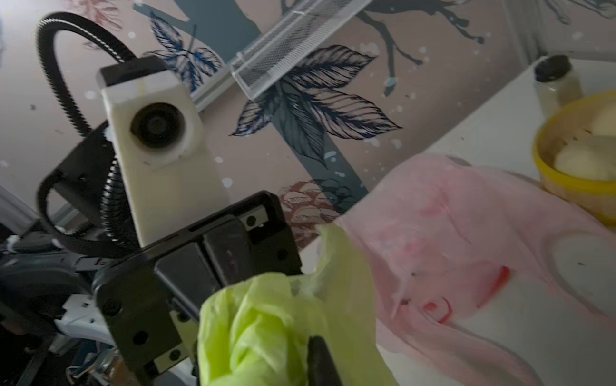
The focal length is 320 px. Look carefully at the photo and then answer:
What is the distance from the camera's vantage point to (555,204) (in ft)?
1.395

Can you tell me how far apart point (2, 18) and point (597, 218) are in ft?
2.934

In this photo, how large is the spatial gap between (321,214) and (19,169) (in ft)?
2.025

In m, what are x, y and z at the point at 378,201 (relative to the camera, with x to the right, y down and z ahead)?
(0.136, 0.013, 0.639)

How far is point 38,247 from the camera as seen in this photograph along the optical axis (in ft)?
1.142

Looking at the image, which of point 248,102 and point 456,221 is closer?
point 456,221

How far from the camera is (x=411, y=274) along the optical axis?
49.2 centimetres

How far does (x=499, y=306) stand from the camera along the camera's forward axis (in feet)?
1.363

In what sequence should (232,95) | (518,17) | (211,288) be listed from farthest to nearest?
(518,17)
(232,95)
(211,288)

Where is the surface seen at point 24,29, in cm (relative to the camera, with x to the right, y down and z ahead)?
(-47.2, -25.3, 48.8)

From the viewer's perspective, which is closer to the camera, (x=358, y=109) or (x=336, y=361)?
(x=336, y=361)

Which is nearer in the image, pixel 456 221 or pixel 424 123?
pixel 456 221

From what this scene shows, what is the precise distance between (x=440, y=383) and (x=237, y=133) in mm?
505

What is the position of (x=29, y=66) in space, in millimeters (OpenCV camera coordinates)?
(-480, -203, 511)

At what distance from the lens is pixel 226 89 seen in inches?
23.93

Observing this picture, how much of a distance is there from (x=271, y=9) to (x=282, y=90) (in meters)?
0.140

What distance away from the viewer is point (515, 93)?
643 mm

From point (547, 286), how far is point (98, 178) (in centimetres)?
47.2

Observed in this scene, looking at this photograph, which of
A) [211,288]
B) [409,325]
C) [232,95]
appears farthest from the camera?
[232,95]

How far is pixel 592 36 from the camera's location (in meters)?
0.603

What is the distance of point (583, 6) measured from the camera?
58.4 centimetres

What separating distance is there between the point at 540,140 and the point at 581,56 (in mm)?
339

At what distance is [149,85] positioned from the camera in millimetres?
123
